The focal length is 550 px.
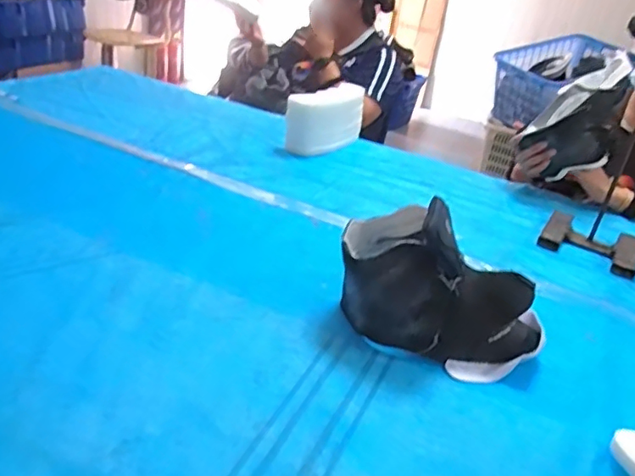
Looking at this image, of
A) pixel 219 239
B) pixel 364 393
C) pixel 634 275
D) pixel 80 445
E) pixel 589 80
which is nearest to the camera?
pixel 80 445

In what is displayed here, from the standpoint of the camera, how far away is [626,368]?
70.9 cm

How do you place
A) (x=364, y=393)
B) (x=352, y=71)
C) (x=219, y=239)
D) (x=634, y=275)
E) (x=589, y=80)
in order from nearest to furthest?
(x=364, y=393), (x=219, y=239), (x=634, y=275), (x=589, y=80), (x=352, y=71)

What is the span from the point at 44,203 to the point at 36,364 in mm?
385

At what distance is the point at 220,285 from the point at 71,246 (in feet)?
0.776

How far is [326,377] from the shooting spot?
627 millimetres

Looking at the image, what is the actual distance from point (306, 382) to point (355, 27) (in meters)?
1.581

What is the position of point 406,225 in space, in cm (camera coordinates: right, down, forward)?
(11.8, -1.6, 72.9)

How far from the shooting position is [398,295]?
0.651 metres

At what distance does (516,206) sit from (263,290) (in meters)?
0.646

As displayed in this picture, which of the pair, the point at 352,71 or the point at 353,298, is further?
the point at 352,71

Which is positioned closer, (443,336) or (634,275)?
(443,336)

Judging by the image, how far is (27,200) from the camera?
89.8 cm

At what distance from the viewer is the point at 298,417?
0.569m

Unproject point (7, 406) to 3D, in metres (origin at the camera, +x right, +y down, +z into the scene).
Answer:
(-0.303, 0.164, 0.535)

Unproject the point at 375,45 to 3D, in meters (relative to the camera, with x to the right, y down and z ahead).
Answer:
(0.198, -0.654, 1.857)

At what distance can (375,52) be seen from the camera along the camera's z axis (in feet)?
6.078

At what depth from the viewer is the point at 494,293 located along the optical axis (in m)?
0.659

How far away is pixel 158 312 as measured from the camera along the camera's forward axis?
0.687 metres

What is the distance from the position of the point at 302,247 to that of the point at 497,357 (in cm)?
34.4

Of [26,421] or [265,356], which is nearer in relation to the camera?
[26,421]

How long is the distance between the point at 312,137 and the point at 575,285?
637mm

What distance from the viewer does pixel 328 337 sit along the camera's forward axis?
2.249 ft
